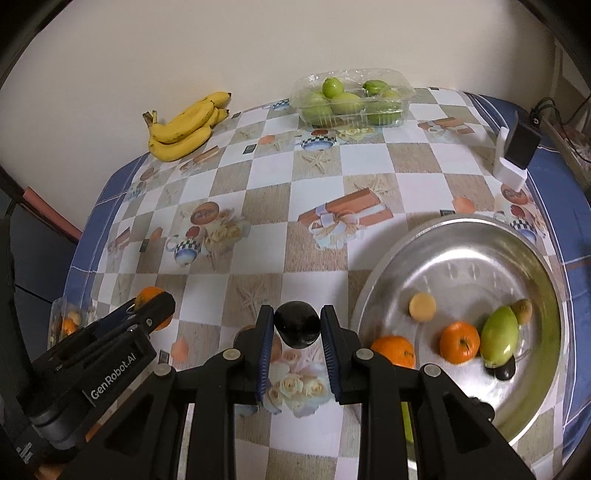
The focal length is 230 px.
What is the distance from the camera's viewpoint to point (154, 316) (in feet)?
0.425

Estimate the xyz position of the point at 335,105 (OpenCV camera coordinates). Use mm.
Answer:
(57, -208, 265)

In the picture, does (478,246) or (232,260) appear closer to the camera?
(478,246)

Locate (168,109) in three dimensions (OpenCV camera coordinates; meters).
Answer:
(-0.305, -0.352, 0.405)

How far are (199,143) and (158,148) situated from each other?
0.110 meters

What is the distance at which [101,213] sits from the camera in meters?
0.473

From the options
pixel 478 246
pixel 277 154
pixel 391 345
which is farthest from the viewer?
pixel 277 154

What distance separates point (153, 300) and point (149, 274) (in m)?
0.199

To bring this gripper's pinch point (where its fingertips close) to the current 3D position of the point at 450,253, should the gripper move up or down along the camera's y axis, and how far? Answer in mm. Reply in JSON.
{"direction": "up", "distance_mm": 37}

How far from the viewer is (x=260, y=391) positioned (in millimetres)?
70

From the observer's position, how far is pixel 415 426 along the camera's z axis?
5.5 centimetres

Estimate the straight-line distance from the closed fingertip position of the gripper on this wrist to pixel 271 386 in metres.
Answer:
0.108

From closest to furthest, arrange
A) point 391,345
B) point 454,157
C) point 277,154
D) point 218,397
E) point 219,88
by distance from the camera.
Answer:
1. point 218,397
2. point 391,345
3. point 454,157
4. point 277,154
5. point 219,88

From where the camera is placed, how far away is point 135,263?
0.319 metres

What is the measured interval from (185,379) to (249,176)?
293mm

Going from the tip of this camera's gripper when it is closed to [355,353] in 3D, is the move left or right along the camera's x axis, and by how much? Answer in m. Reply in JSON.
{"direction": "right", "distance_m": 0.022}

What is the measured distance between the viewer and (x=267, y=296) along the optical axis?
22.9 cm

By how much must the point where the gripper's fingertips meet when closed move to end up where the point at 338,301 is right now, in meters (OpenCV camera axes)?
(0.040, 0.008, 0.077)

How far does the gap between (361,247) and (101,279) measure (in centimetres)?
49.1

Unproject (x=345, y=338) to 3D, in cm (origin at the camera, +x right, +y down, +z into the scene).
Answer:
(2.2, 3.7, 9.2)

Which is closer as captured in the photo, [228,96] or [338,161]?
[338,161]

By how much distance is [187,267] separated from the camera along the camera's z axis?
278 mm

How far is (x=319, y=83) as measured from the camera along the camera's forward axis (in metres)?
0.323

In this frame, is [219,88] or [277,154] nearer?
[277,154]

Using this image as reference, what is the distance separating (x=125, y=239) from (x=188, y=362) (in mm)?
299

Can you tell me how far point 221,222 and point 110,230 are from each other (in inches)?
13.72

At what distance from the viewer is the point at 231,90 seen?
1.249 ft
